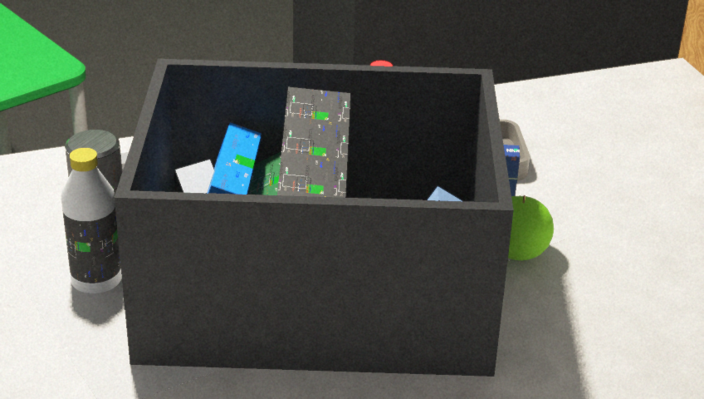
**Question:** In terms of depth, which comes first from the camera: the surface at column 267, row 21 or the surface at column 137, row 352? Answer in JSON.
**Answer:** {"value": "surface at column 137, row 352"}

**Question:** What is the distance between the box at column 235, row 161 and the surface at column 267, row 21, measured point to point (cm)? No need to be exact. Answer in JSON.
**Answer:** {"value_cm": 230}

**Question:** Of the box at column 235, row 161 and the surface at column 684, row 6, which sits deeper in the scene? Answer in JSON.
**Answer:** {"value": "surface at column 684, row 6"}

